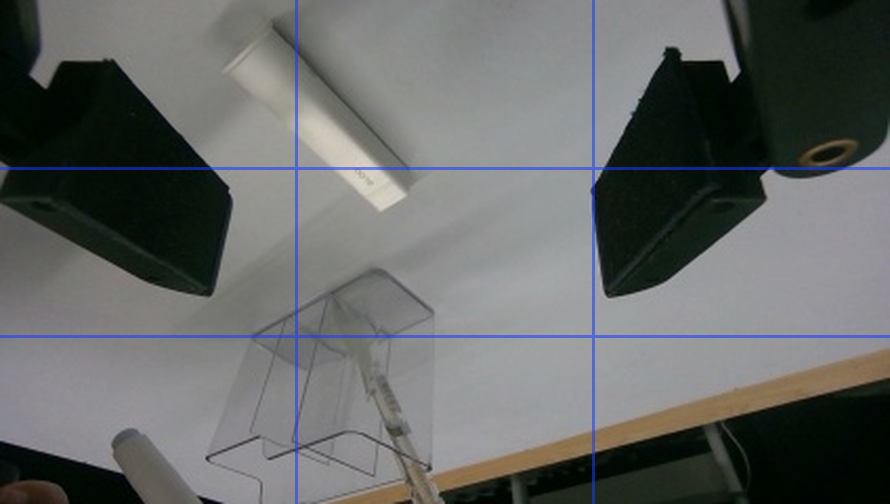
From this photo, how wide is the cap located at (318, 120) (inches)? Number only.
0.9
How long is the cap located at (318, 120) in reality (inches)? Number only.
3.4
